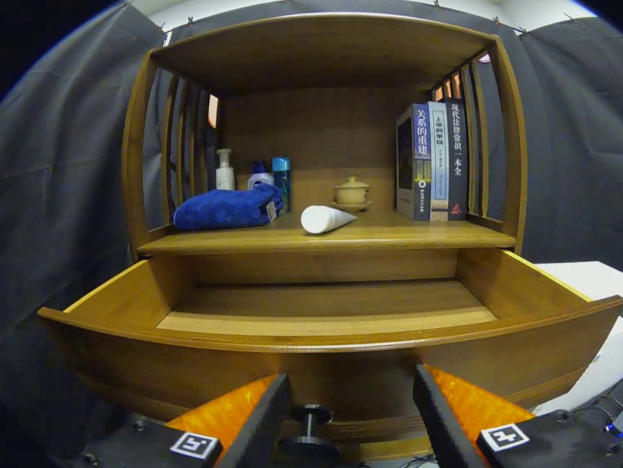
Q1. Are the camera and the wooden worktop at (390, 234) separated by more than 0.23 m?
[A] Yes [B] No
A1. [A] Yes

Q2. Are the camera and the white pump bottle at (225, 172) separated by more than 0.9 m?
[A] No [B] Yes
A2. [A] No

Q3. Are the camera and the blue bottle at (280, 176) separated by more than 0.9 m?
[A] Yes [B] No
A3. [B] No

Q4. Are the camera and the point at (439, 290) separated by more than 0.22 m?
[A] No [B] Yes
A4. [B] Yes

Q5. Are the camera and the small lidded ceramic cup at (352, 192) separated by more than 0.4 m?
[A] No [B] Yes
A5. [B] Yes

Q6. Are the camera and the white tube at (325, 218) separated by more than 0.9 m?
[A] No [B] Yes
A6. [A] No

